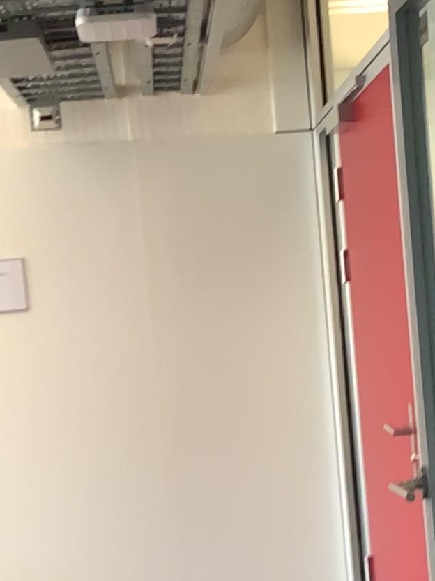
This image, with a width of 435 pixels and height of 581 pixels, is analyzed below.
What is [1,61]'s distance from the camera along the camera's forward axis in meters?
3.72

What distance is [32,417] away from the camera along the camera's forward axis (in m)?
4.58

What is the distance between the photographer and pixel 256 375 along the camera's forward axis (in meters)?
4.64

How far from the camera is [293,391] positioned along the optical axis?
183 inches

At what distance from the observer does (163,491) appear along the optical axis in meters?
4.61

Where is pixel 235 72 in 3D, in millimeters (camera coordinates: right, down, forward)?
(80, -906, 4693)

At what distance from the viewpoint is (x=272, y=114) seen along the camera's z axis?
4660 mm

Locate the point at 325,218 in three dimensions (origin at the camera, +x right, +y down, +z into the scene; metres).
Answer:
(0.45, -0.30, 4.65)

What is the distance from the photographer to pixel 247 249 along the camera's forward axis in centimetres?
465

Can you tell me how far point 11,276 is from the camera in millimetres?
4592

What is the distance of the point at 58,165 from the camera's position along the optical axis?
4617 millimetres
